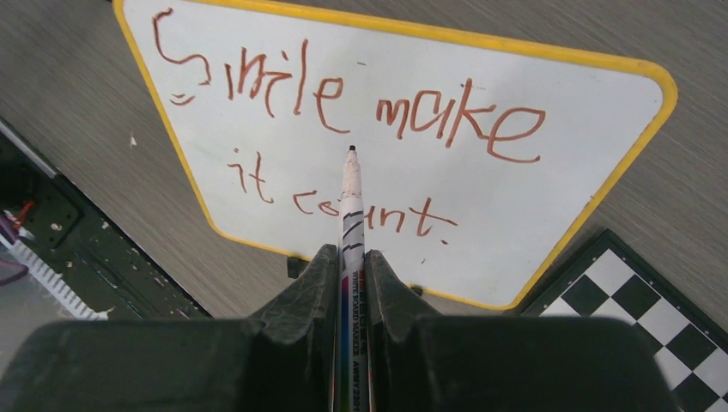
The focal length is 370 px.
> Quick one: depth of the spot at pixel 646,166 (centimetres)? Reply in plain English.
The distance between the lens and the spot at pixel 646,166 is 40.2cm.
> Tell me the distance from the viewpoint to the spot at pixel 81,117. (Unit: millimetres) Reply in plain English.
Looking through the camera, the spot at pixel 81,117 is about 499mm away.
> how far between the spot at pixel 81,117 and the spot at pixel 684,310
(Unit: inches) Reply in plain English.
The real-world distance between the spot at pixel 81,117 and the spot at pixel 684,310 is approximately 30.0in.
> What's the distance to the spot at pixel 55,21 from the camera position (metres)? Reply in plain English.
The estimated depth of the spot at pixel 55,21 from the camera is 0.505m.
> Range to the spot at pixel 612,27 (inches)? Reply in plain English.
From where the picture was taken, the spot at pixel 612,27 is about 16.0in away.
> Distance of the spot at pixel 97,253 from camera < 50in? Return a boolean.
true
